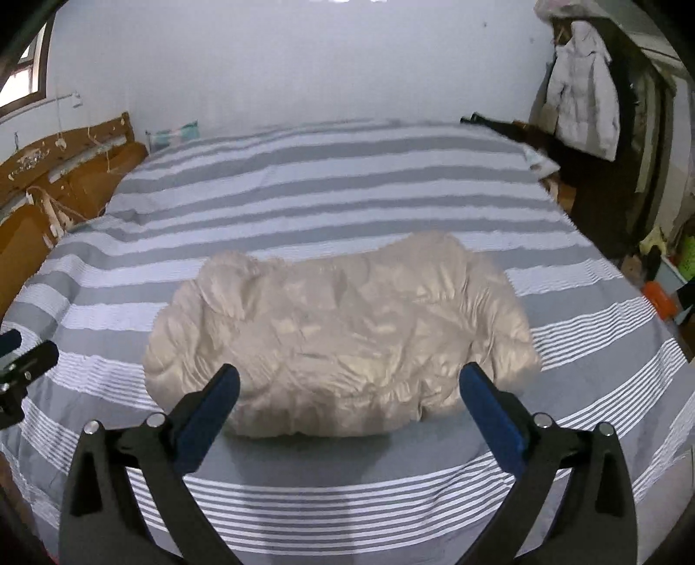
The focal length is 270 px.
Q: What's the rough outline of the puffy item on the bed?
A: Wide, roughly rectangular, with bulging ends
Q: Does the gap between the lens and the jacket @ column 343, row 335 exceed 40 centimeters? Answer yes or no.
A: no
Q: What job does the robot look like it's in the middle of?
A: It looks like it's handling a puffy beige item laid out on a bed, possibly to fold or move it.
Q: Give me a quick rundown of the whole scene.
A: Two dark gripper arms with blue pads reach in from the bottom over a bed with a grey and white striped cover. A puffy, shiny beige fabric item lies in the middle of it. Behind are a plain pale wall, a wooden headboard on the left, and hanging clothes and clutter on the right.
Q: Estimate depth: the spot at pixel column 558, row 348. I need it in cm. Tell me briefly.
A: 36.2 centimeters, roughly.
Q: Find the distance between the white wall @ column 304, row 61 and the camera. I need it in cm. Tell me briefly.
A: Somewhere near 118.5 centimeters.
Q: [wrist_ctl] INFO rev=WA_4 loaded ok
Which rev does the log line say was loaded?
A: WA_4
